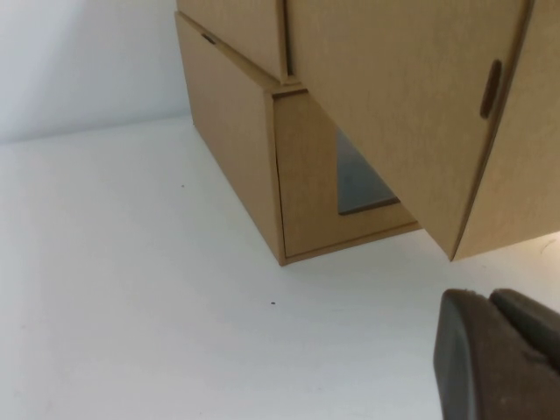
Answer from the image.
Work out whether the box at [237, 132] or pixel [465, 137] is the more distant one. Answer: box at [237, 132]
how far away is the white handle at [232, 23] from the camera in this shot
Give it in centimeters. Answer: no white handle in view
